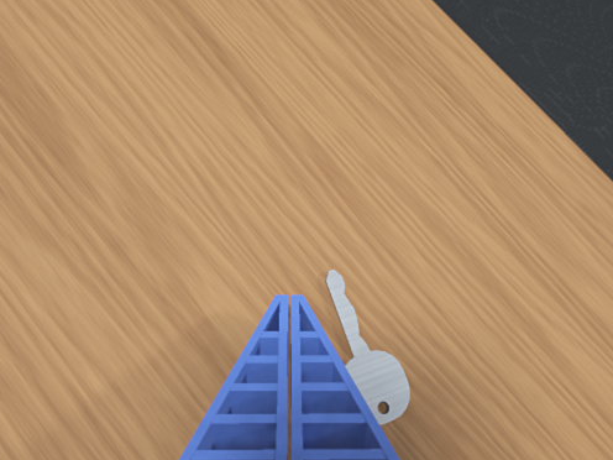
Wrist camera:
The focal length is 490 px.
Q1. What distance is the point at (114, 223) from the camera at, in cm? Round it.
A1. 16 cm

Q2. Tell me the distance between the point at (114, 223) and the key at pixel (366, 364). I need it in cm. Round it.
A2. 10 cm

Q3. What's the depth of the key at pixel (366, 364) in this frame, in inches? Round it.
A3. 6 in

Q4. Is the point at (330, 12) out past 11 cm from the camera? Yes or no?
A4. Yes

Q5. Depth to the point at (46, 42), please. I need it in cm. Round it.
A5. 18 cm

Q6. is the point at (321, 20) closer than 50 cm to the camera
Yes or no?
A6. Yes

